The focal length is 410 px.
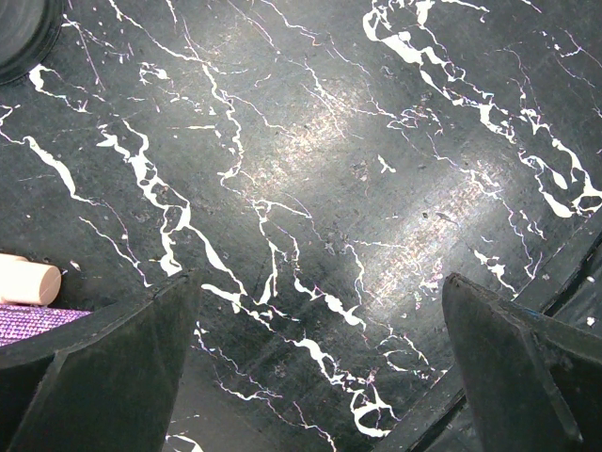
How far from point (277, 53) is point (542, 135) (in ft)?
0.644

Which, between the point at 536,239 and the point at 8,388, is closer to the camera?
the point at 8,388

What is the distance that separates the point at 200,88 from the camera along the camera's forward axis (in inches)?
11.04

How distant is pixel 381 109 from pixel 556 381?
0.770 ft

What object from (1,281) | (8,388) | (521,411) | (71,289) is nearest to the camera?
(8,388)

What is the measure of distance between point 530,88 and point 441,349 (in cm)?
19.7

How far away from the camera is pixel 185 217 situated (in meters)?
0.279

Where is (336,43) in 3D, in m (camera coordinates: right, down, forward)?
(0.025, -0.126, 0.281)

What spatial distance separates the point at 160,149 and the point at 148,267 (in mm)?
80

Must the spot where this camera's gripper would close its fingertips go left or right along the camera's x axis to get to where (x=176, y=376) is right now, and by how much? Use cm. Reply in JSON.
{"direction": "left", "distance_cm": 4.6}

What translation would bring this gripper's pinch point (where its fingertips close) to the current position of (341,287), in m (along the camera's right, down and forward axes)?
(0.021, 0.023, 0.129)

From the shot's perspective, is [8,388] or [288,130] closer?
[8,388]

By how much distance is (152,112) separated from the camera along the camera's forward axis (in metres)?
0.280

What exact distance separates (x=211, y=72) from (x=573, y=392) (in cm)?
27.3

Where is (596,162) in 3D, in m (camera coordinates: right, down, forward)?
(0.215, -0.046, 0.280)

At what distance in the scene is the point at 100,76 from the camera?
280 millimetres

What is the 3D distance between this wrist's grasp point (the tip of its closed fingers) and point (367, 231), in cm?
13.6

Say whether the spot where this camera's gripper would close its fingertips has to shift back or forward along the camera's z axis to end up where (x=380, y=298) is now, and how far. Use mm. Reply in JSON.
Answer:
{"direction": "forward", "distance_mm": 129}

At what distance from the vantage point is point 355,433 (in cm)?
27.6

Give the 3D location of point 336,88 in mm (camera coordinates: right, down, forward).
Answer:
(25, -95, 281)

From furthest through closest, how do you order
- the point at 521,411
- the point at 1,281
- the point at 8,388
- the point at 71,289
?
the point at 71,289, the point at 1,281, the point at 521,411, the point at 8,388

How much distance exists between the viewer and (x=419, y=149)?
0.280 meters

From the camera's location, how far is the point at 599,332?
28.0 cm

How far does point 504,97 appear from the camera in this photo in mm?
281

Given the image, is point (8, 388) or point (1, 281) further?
point (1, 281)

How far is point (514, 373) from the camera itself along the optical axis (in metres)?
0.091

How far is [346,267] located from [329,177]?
0.063m
